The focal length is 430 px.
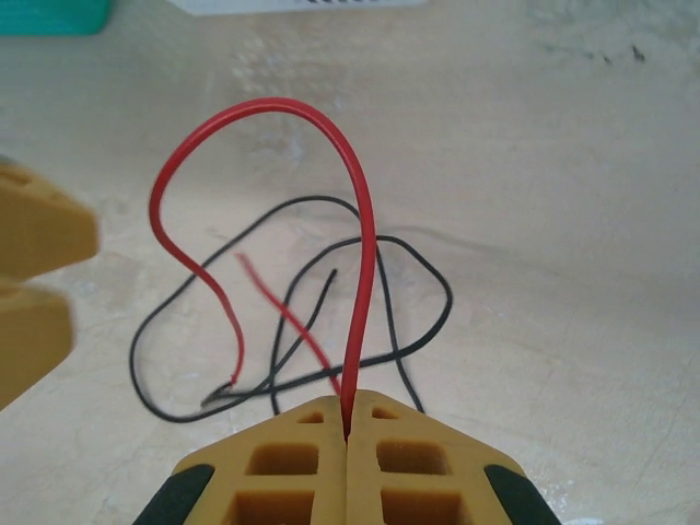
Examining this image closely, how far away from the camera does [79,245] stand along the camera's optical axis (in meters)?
0.15

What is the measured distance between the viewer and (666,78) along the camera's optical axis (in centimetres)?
24.7

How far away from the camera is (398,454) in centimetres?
7.3

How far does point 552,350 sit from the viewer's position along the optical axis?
236 millimetres

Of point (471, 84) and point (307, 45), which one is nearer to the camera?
point (471, 84)

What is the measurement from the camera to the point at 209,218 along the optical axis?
302 mm

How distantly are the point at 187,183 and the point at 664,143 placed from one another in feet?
0.99

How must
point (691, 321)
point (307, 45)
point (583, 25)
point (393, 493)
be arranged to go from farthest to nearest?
point (307, 45) → point (583, 25) → point (691, 321) → point (393, 493)

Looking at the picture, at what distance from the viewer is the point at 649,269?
0.760 feet

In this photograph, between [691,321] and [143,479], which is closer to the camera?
[691,321]

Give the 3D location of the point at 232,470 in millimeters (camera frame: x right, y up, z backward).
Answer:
(-17, -31, -62)

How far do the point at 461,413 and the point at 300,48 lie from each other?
0.27 m

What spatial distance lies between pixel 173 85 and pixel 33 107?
0.14m

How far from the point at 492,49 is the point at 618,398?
219mm

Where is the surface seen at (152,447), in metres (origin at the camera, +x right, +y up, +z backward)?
(-0.129, -0.124, -0.282)

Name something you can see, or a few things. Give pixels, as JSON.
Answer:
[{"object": "red cable", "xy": [366, 224]}, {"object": "black cable", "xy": [448, 298]}]

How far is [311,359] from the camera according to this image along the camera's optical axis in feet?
0.88

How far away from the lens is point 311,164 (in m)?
0.29
